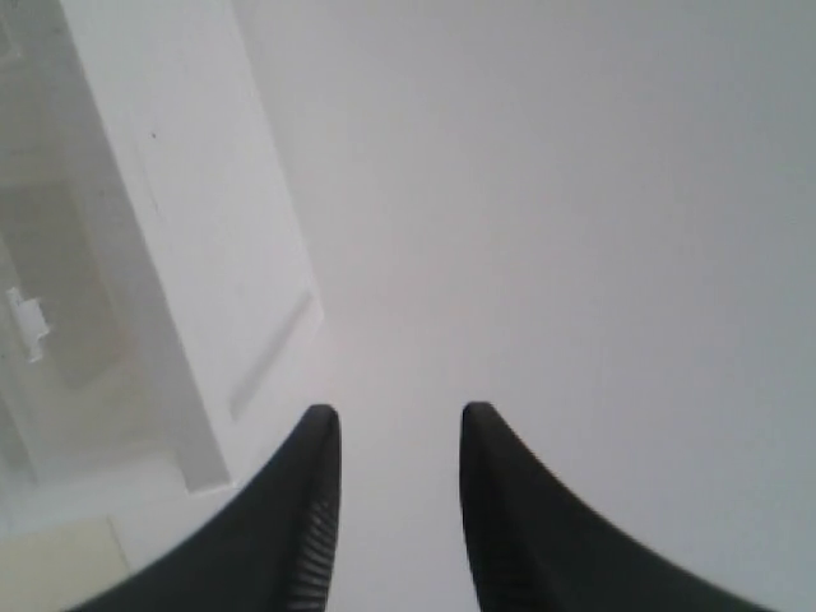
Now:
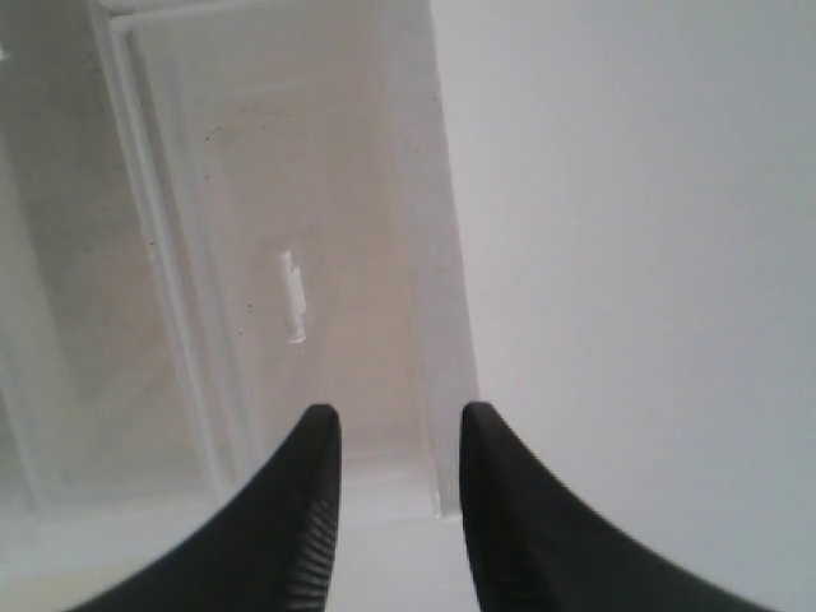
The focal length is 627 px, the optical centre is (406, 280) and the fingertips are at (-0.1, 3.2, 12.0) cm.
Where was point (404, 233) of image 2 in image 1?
[104, 262]
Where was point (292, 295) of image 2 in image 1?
[23, 324]
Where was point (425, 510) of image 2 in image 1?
[176, 488]
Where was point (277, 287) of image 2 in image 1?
[10, 318]
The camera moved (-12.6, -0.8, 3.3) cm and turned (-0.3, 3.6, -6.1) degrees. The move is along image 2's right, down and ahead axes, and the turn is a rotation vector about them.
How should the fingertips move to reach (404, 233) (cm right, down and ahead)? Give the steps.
Same point in image 1: (104, 262)
Lens distortion: small
Without the rotation = (104, 262) rotated by (0.3, -3.6, 6.1) degrees = (58, 223)
Shift in x = 58 - 404 = -346 px
Pixels from centre = 58 - 406 = -348 px
Depth = (focal length * move right - pixels from centre * move ahead) / shift = (627 * (-12.6) - (-348) * 3.3) / (-346) = (-7900.2 - (-1148.4)) / (-346) = -6751.8 / (-346) = 19.5 cm
Right of the camera = (x - centre x) * depth / focal length = (404 - 406) * 19.5 / 627 = -0.1 cm
Down from the camera = (y - centre y) * depth / focal length = (233 - 280) * 19.5 / 627 = -1.5 cm
Offset = (right, down, depth) - fingertips = (-0.1, -1.5, 19.5) - (-0.1, 3.2, 12.0) = (0.0, -4.7, 7.5) cm
Between the fingers? no
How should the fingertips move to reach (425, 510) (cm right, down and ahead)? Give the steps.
Same point in image 1: (176, 488)
Lens distortion: small
Without the rotation = (176, 488) rotated by (0.3, -3.6, 6.1) degrees = (109, 462)
Shift in x = 109 - 425 = -316 px
Pixels from centre = 109 - 406 = -297 px
Depth = (focal length * move right - pixels from centre * move ahead) / shift = (627 * (-12.6) - (-297) * 3.3) / (-316) = (-7900.2 - (-980.1)) / (-316) = -6920.1 / (-316) = 21.9 cm
Right of the camera = (x - centre x) * depth / focal length = (425 - 406) * 21.9 / 627 = 0.7 cm
Down from the camera = (y - centre y) * depth / focal length = (510 - 280) * 21.9 / 627 = 8.0 cm
Offset = (right, down, depth) - fingertips = (0.7, 8.0, 21.9) - (-0.1, 3.2, 12.0) = (0.8, 4.8, 9.9) cm
Between the fingers? no
